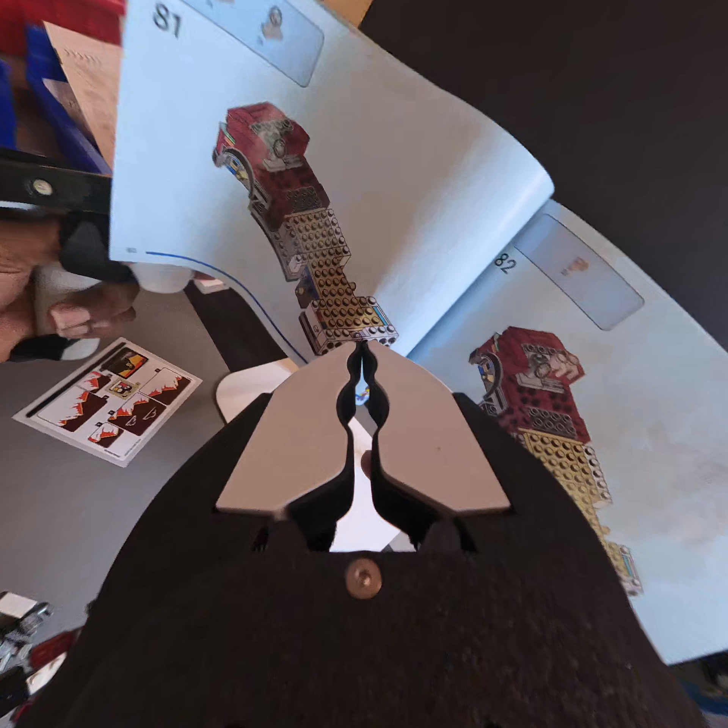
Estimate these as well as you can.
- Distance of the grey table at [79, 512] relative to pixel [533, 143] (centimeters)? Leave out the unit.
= 34
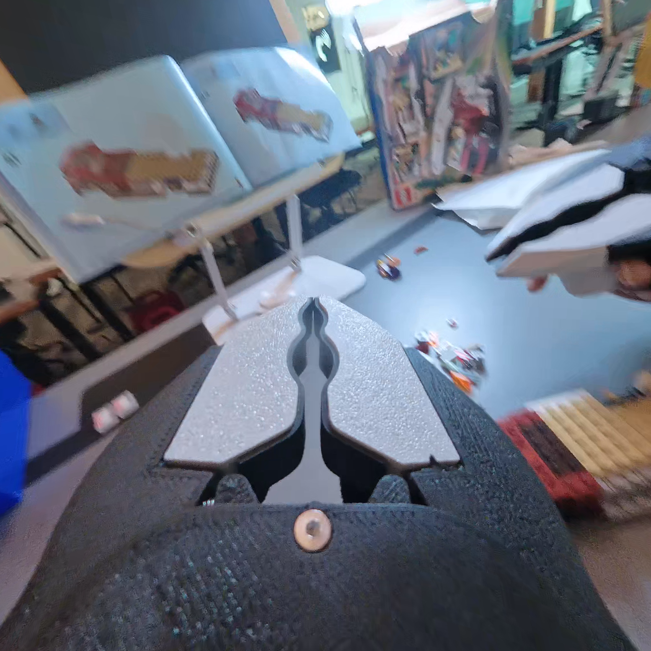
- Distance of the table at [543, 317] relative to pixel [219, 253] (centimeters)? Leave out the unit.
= 298
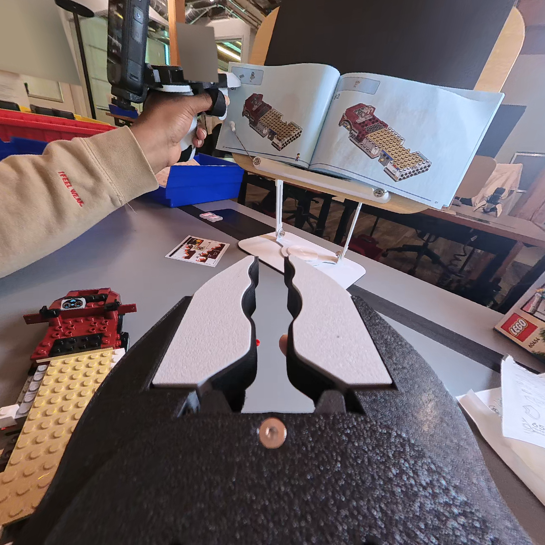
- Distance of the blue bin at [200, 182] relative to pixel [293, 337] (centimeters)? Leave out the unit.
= 62
